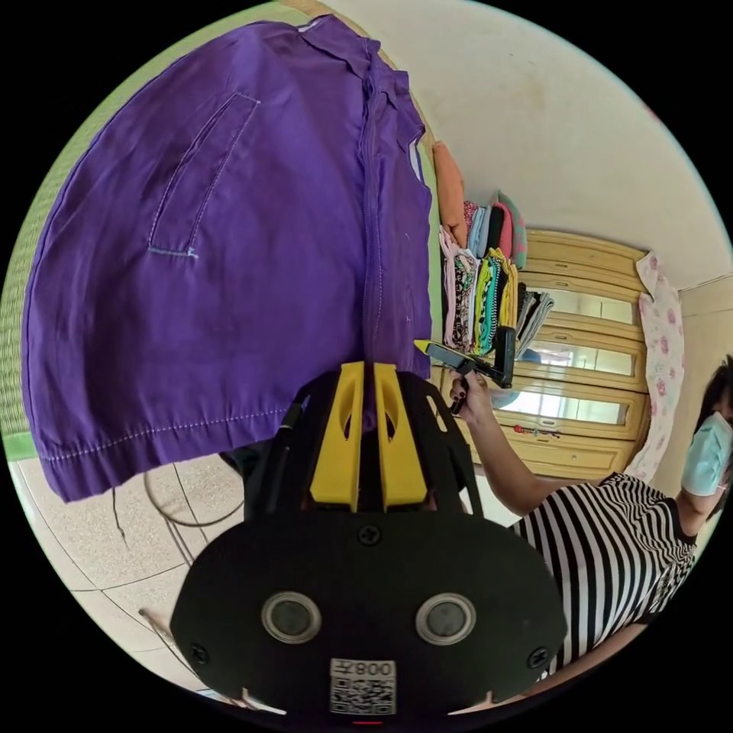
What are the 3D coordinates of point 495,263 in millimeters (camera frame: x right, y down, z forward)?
(477, -415, 670)

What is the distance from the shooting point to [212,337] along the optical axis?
0.109 meters

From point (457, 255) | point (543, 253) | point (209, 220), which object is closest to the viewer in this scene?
point (209, 220)

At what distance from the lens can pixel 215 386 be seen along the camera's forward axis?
11.2 centimetres

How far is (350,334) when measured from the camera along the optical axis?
0.219 meters

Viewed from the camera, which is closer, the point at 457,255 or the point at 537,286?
the point at 457,255

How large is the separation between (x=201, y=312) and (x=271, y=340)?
0.055 metres

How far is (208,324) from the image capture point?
10.5 centimetres

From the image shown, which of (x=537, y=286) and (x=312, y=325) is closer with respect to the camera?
(x=312, y=325)

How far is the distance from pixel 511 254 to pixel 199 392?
1408 millimetres

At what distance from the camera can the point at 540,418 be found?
4.205 feet

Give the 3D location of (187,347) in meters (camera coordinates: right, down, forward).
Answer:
(-0.104, -0.015, 0.096)

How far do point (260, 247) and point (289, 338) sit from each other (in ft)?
0.240

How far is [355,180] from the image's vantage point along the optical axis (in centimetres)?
18.5

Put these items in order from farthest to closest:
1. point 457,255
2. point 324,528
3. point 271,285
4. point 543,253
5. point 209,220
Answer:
point 543,253 → point 457,255 → point 271,285 → point 209,220 → point 324,528

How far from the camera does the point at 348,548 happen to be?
0.044 meters

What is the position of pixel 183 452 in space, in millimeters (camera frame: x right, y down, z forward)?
(-107, 45, 90)

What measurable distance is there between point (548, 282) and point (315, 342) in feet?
5.563

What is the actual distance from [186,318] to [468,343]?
788mm

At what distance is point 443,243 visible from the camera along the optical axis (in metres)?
0.665

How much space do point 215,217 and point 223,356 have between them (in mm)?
93

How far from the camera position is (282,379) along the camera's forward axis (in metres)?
0.157

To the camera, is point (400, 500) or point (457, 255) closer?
point (400, 500)
